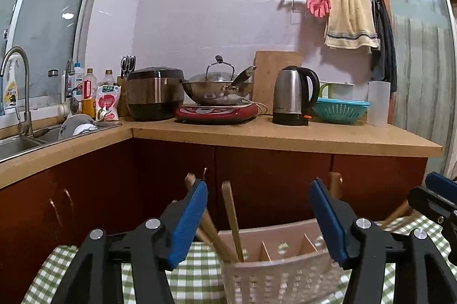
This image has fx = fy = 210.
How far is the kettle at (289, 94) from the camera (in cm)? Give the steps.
Actual size ≈ 17.3 cm
Edge pixels: (273, 93), (317, 98)
Size in the image = sqrt((317 - 273)^2 + (98 - 93)^2) = 44 px
Distance from the camera = focal length * actual size / size in the image = 210 * 17.3 / 44 = 82.6 cm
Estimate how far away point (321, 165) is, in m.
0.591
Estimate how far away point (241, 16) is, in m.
1.075
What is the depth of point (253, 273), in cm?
18.9
